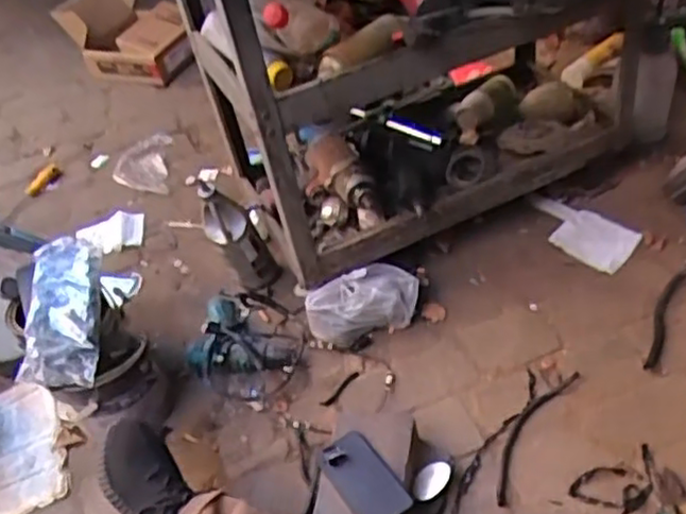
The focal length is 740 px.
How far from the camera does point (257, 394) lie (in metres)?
1.16

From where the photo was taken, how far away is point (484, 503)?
3.234 feet

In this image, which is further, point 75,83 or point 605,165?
point 75,83

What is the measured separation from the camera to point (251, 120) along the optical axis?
1.01 meters

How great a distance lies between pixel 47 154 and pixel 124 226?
0.35m

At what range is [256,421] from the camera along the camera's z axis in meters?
1.14

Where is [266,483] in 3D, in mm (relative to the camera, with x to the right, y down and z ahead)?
(-112, 332, 1068)

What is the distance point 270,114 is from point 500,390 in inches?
21.70

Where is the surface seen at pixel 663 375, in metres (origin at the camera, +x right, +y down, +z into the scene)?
(0.494, 0.182, 1.105)

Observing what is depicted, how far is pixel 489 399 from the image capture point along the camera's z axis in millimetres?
1127

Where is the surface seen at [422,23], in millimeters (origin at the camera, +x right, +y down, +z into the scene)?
(106, -307, 1003)

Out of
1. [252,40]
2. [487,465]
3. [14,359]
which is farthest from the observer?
[14,359]

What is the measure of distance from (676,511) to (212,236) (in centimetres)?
81.1

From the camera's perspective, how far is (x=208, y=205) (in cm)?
120.9

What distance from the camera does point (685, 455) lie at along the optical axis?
1009 mm

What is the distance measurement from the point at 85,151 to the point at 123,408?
2.518 ft

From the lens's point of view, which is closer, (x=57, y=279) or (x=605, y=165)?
(x=57, y=279)

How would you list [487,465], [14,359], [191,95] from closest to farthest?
[487,465] → [14,359] → [191,95]

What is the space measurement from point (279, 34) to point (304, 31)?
36 millimetres

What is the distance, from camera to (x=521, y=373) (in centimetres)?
117.2

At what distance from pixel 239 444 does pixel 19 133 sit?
1006 millimetres

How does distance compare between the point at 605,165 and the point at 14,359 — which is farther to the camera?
the point at 605,165

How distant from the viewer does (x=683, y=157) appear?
143.7 centimetres
